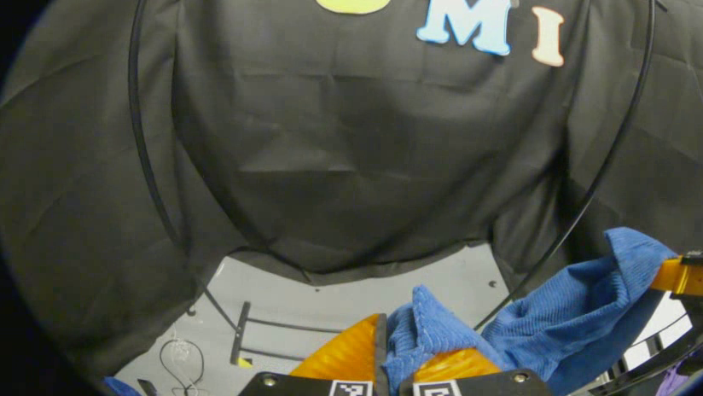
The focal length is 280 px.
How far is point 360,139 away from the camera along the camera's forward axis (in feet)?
2.684

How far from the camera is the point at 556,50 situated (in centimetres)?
57.0

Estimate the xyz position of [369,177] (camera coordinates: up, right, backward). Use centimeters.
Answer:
(7.5, 6.0, -89.8)

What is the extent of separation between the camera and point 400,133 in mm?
787

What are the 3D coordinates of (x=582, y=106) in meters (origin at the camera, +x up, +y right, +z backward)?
(0.346, 0.781, -0.632)

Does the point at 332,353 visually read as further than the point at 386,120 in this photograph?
No

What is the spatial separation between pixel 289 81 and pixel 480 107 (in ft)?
1.914

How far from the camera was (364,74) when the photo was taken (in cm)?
70.0

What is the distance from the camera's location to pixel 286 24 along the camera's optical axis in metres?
0.615

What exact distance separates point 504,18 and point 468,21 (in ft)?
0.405

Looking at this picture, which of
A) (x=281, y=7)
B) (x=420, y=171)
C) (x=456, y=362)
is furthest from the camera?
(x=420, y=171)

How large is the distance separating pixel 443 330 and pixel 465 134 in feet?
2.563

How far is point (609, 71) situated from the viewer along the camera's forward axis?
1.706ft

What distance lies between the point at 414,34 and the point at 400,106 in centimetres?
24.7

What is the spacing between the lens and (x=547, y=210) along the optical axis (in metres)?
0.895

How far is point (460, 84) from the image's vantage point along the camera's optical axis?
27.02 inches

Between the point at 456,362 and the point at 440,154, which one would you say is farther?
the point at 440,154
